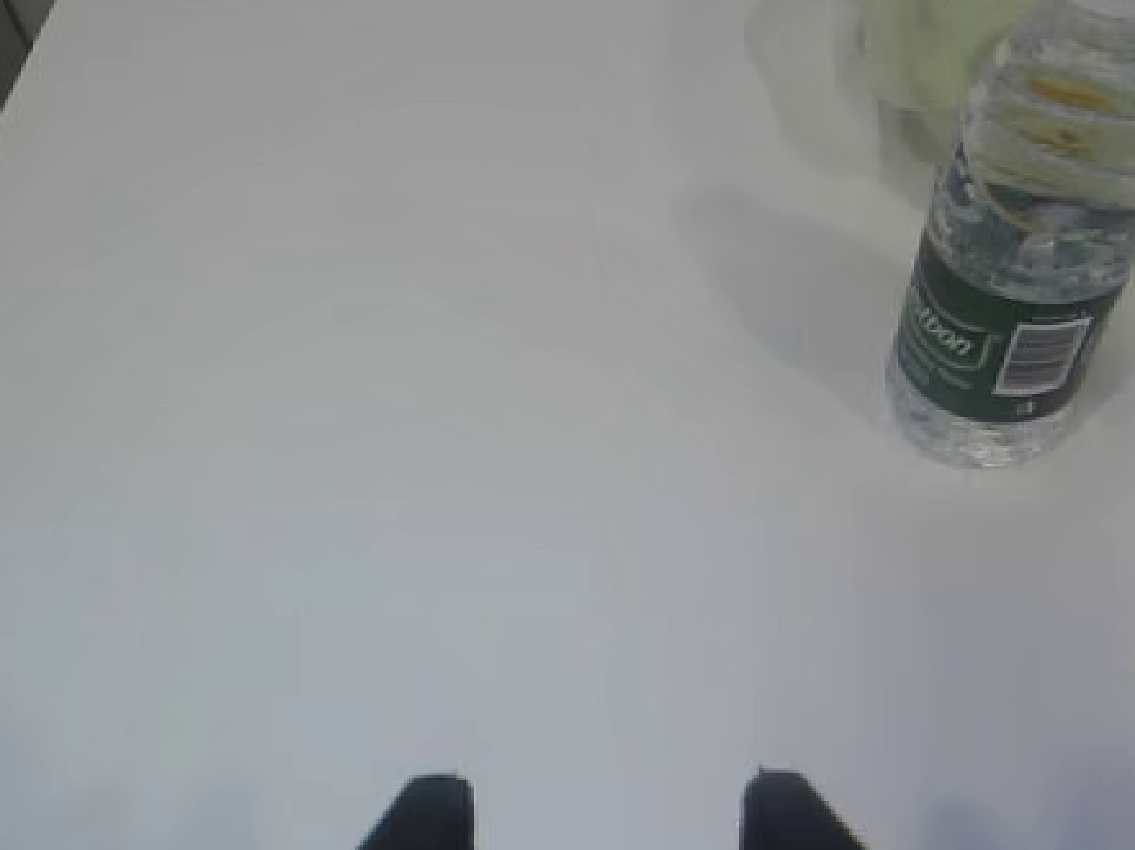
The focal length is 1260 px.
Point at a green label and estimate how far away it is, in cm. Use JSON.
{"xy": [997, 343], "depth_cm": 36.0}
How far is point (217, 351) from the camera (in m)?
0.454
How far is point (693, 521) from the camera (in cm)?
40.4
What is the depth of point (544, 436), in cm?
42.6
